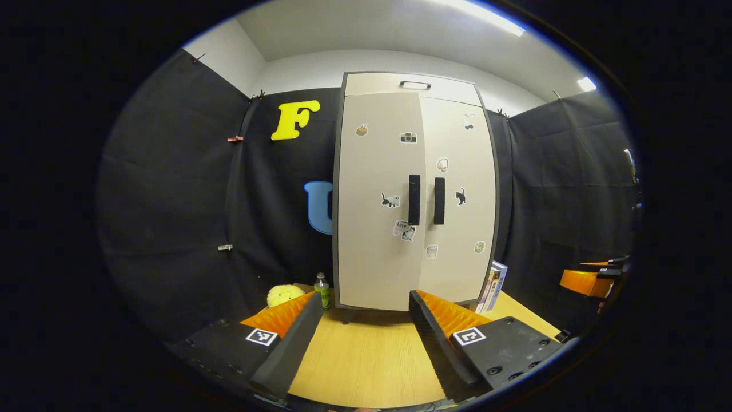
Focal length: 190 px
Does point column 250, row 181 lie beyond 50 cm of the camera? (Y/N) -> Y
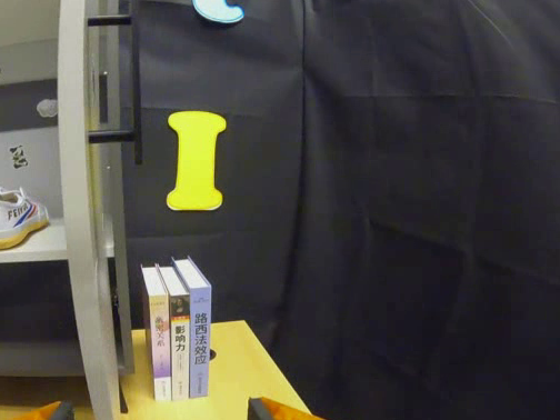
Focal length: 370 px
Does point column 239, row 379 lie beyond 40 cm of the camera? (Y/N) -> Y
